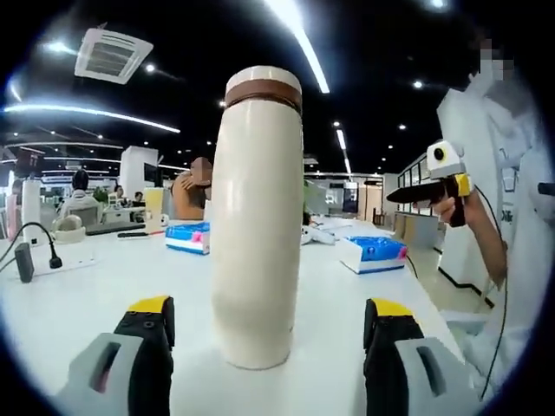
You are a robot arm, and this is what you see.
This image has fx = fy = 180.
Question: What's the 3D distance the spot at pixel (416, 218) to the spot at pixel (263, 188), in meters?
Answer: 4.53m.

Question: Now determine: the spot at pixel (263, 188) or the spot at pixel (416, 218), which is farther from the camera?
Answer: The spot at pixel (416, 218).

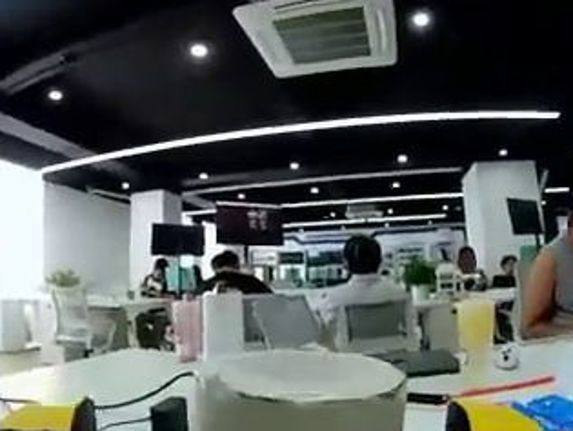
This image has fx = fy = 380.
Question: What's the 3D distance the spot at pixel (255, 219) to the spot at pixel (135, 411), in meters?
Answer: 2.79m.

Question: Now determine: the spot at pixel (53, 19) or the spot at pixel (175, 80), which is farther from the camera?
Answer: The spot at pixel (175, 80).

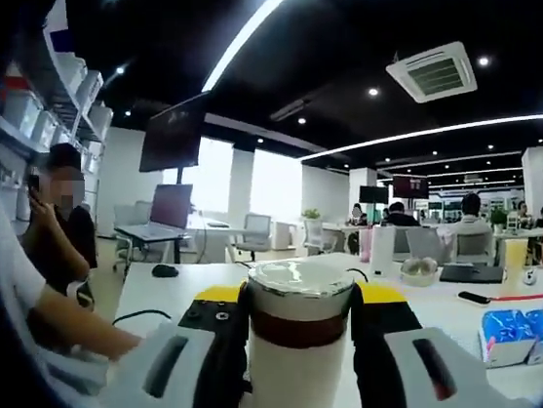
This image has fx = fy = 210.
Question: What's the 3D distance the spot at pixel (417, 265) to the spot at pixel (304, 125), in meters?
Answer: 4.12m.

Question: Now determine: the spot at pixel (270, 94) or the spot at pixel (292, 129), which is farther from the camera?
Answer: The spot at pixel (292, 129).

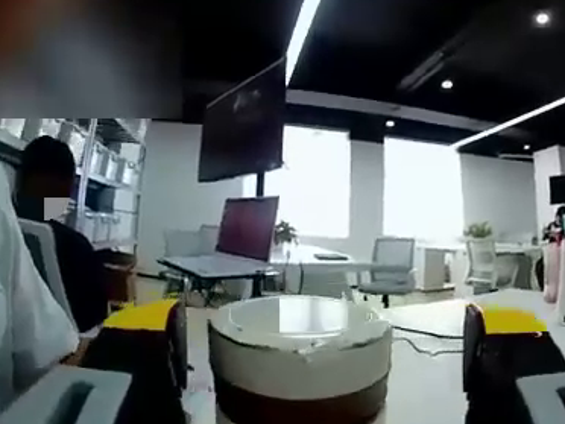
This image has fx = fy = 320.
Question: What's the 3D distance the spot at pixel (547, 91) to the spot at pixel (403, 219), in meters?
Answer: 3.14m.

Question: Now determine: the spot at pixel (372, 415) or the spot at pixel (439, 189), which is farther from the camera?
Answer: The spot at pixel (439, 189).

